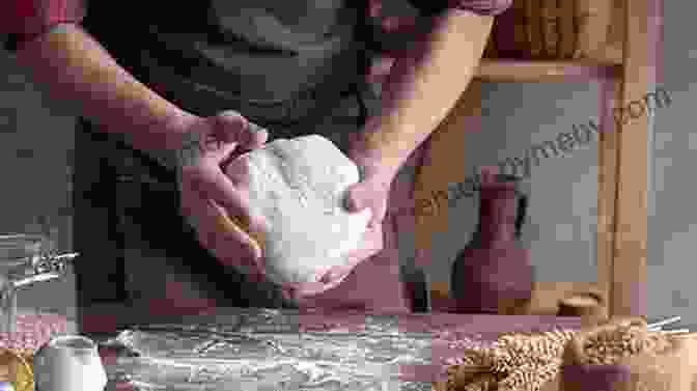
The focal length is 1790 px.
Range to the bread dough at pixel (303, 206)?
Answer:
2.59 m
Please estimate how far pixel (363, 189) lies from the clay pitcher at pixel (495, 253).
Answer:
0.33 m
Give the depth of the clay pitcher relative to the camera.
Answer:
2.88 m
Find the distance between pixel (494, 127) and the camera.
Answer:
3.08 m
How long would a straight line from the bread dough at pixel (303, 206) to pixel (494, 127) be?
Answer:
0.60 m
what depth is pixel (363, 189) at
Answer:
2.64 m
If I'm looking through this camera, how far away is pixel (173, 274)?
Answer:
2.72 m
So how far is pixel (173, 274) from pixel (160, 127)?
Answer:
0.24 m
